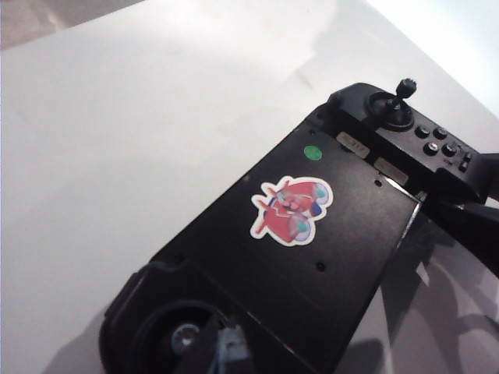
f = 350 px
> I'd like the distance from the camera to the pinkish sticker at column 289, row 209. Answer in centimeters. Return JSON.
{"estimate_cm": 17.5}
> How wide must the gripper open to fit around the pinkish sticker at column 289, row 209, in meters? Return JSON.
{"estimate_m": 0.036}
